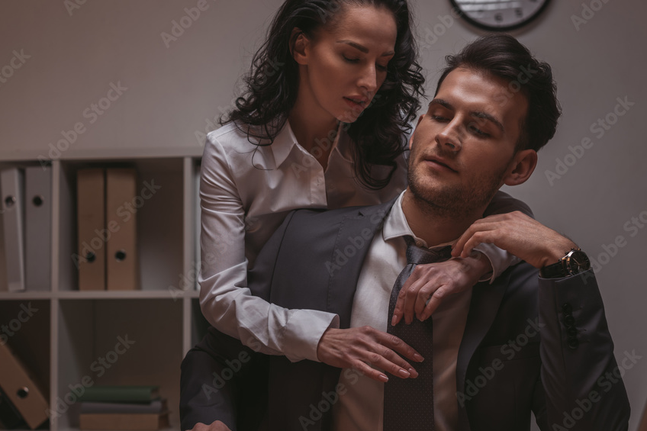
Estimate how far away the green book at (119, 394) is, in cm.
214.1
